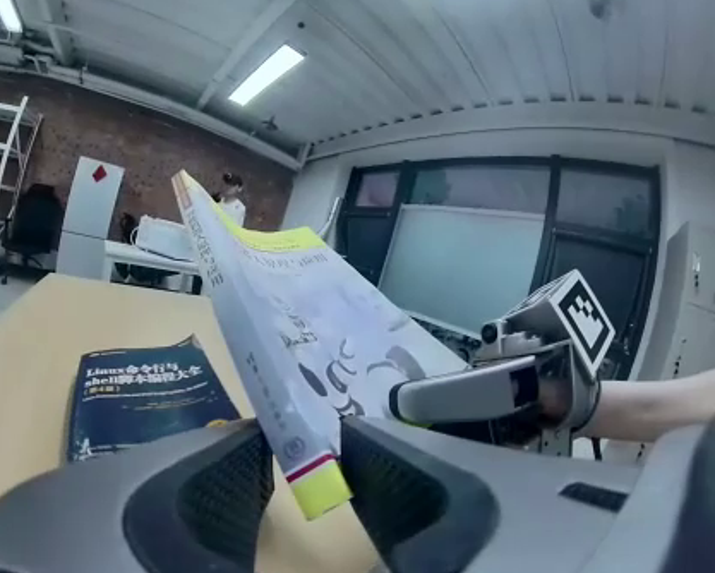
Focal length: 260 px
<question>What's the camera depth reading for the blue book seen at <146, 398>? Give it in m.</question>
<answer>About 0.22 m.</answer>
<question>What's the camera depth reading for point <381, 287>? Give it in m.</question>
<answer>About 3.22 m.</answer>
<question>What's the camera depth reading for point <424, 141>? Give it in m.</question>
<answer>About 2.66 m.</answer>
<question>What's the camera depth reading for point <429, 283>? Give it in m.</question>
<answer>About 2.83 m.</answer>
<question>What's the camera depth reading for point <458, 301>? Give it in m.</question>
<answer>About 2.61 m.</answer>
